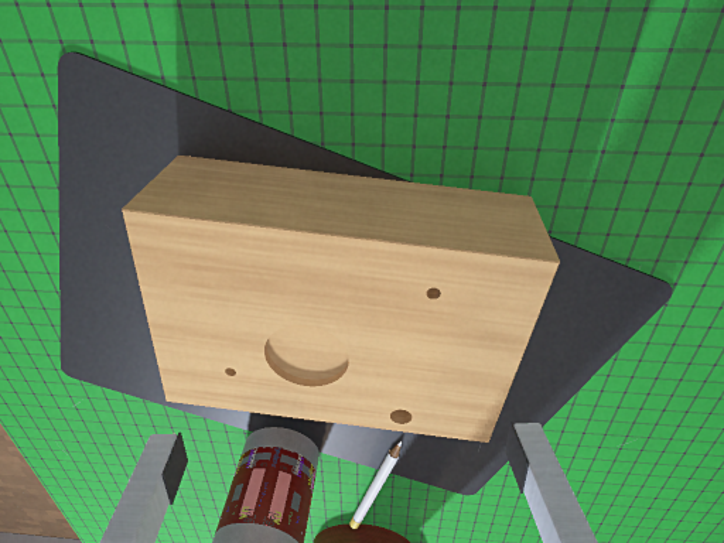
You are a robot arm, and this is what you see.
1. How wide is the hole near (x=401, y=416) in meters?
0.01 metres.
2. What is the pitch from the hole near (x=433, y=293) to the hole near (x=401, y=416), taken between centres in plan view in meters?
0.08 metres.
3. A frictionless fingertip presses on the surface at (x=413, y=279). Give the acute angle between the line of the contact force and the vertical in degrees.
0 degrees.
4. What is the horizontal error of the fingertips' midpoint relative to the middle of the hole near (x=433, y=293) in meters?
0.04 metres.
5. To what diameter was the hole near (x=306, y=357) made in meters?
0.04 metres.
